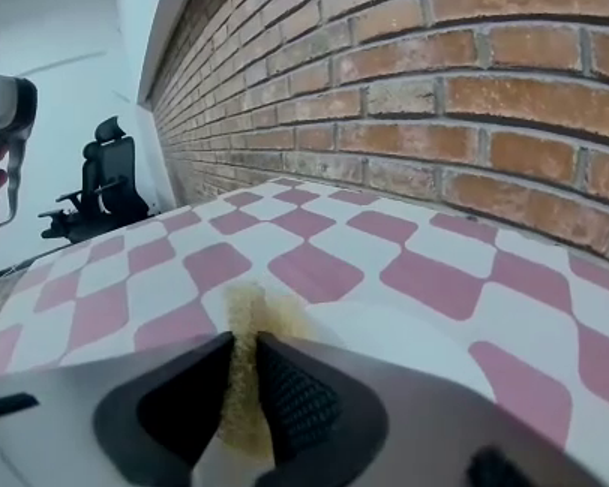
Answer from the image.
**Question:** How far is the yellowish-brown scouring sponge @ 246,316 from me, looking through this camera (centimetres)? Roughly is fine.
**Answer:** 11

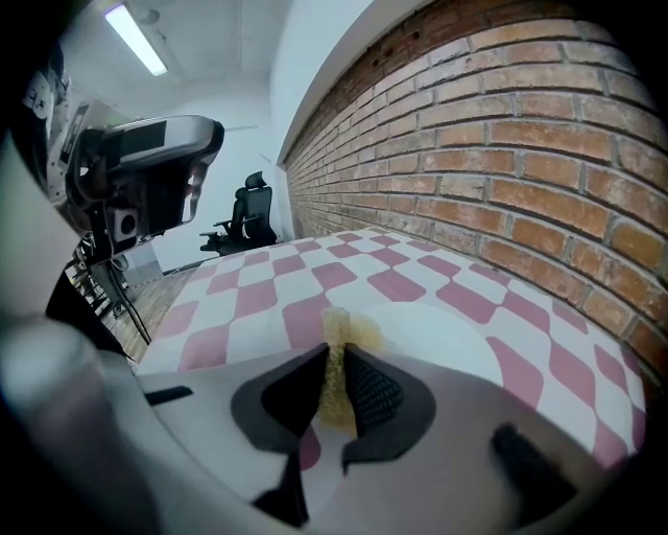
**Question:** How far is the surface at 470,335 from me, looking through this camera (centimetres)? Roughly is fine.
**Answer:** 13

